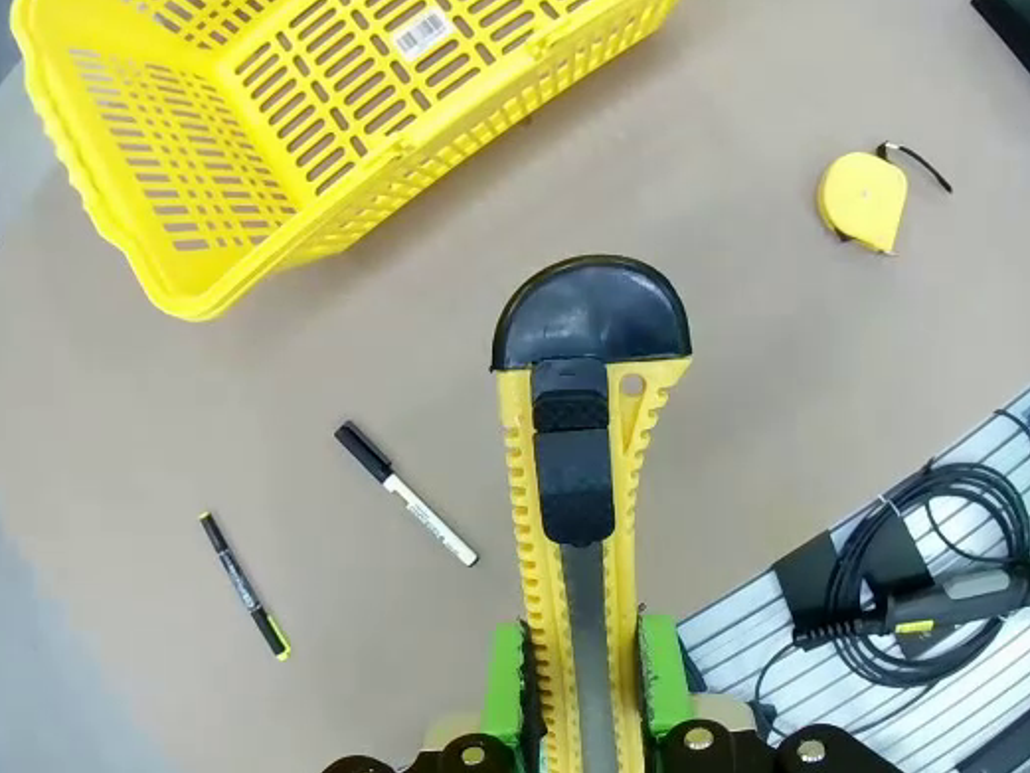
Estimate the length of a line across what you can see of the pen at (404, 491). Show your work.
True span ≈ 13.7 cm
Edges: (340, 427), (475, 562)
Span in the image = √((475 - 340)² + (562 - 427)²) = 191 px
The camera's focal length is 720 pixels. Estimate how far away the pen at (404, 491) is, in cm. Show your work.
Depth = focal length × true span / span in the image = 720 × 13.7 / 191 = 51.6 cm
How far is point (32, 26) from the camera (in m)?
0.280
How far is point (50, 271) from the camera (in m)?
0.503
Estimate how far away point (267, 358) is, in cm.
49.8
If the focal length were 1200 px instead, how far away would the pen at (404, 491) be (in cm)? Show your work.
Depth = focal length × true span / span in the image = 1200 × 13.7 / 191 = 86.1 cm
